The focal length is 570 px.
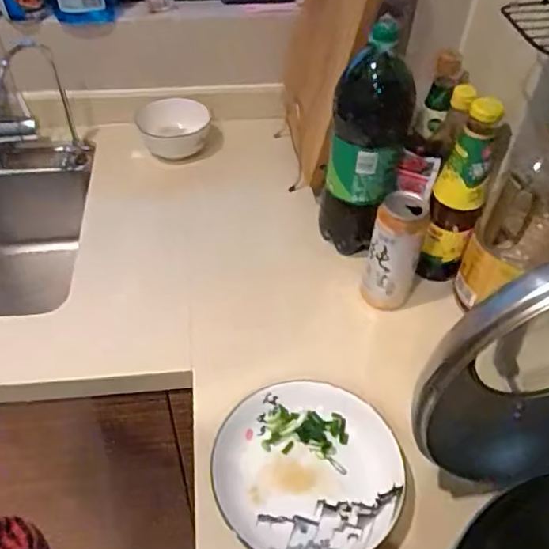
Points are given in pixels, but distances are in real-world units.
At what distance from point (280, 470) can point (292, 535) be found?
0.069m

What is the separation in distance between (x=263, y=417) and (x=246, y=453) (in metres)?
0.045

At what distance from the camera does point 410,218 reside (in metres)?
0.676

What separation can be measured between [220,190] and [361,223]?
11.58 inches

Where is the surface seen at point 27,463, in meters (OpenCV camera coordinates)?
(-0.357, 0.273, 0.814)

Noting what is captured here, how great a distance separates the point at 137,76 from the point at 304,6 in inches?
13.19

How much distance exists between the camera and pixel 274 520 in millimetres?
582

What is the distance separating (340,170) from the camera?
2.520ft

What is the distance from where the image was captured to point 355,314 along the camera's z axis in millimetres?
787

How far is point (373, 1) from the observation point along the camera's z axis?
0.732 meters

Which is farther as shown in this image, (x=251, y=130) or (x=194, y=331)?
(x=251, y=130)

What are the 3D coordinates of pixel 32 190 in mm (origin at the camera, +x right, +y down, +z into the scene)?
(-436, -152, 1012)

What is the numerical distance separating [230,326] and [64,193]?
45.5 centimetres

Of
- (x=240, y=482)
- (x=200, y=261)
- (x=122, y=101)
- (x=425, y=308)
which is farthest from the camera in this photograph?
(x=122, y=101)

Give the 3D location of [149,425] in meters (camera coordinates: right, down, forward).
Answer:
(-0.181, 0.218, 0.815)

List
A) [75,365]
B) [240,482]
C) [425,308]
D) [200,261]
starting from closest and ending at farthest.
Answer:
[240,482]
[75,365]
[425,308]
[200,261]

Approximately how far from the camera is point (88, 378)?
2.263 ft

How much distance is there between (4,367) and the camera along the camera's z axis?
689 millimetres

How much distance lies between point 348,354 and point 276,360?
0.323 ft

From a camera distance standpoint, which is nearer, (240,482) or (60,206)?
(240,482)

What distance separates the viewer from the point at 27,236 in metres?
1.090

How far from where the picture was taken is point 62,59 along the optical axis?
99.4cm

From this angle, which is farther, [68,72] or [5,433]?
[68,72]
